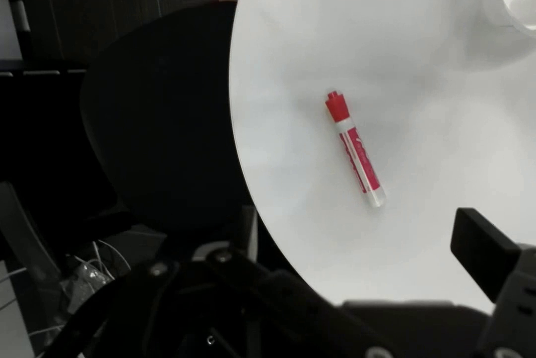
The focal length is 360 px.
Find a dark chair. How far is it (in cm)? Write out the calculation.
Position in the image: (163, 125)
Edge pixels: (154, 20), (171, 233)
Size in the image = √((171 − 154)² + (233 − 20)²) = 214 px
True size ≈ 42.7 cm
Depth = focal length × true size / size in the image = 360 × 42.7 / 214 = 71.8 cm
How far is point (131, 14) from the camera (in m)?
1.156
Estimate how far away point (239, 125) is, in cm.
40.1
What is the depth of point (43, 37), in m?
1.277
